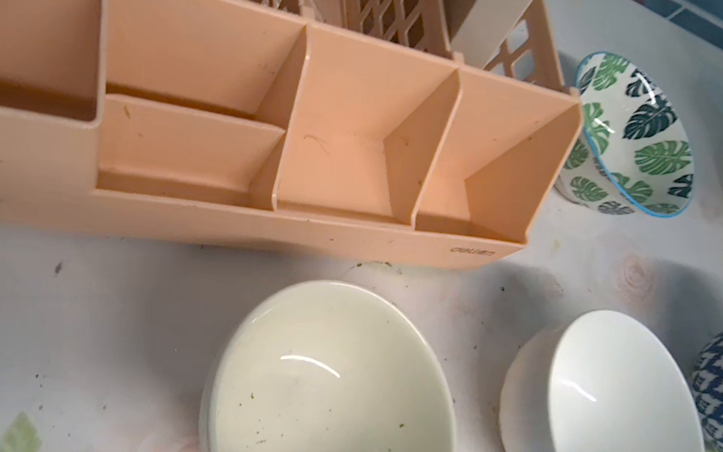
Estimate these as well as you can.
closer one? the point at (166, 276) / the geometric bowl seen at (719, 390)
The point at (166, 276).
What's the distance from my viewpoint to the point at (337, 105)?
0.262 meters.
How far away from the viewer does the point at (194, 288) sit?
0.241 meters.
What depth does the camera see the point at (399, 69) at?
0.249 meters.
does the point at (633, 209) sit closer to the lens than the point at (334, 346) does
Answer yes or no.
No.
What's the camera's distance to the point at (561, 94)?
0.290 meters.
